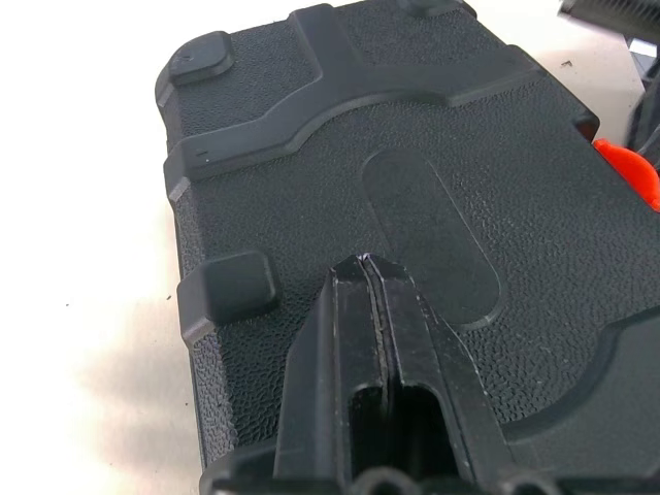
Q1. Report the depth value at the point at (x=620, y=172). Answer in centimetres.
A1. 12.4 cm

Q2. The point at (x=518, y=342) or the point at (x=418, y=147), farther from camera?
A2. The point at (x=418, y=147)

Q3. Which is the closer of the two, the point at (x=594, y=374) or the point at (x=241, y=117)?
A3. The point at (x=594, y=374)

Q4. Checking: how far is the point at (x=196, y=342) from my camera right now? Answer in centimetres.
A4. 10.4 cm

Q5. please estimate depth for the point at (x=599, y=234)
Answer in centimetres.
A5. 10.5 cm

